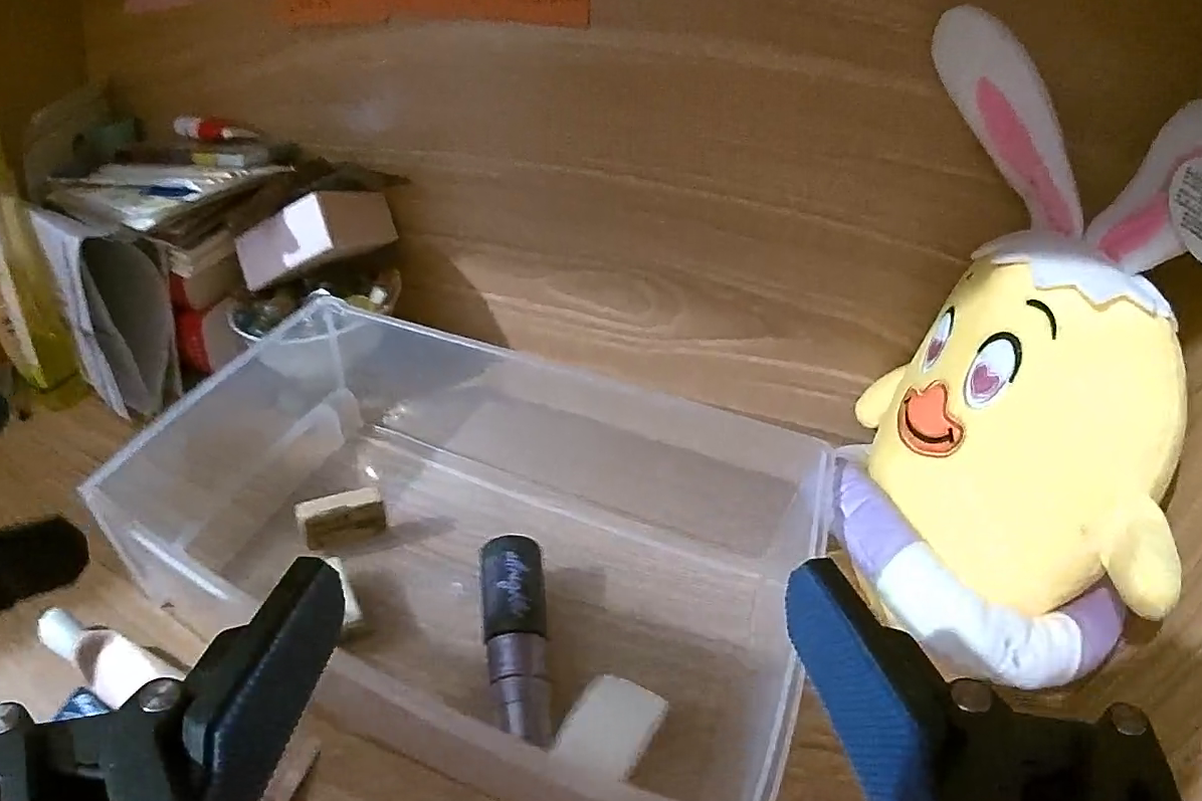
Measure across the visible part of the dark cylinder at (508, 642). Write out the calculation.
True size ≈ 2.3 cm
Endpoints: (484, 644), (547, 640)
Size in pixels = √((547 - 484)² + (644 - 640)²) = 63 px
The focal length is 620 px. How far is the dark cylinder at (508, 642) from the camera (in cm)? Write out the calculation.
Distance = focal length · true size / size in pixels = 620 · 2.3 / 63 = 22.6 cm
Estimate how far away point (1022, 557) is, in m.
0.164
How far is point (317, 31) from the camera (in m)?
0.314
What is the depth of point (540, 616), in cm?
22.5
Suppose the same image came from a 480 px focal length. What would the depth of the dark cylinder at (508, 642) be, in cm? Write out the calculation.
Distance = focal length · true size / size in pixels = 480 · 2.3 / 63 = 17.5 cm
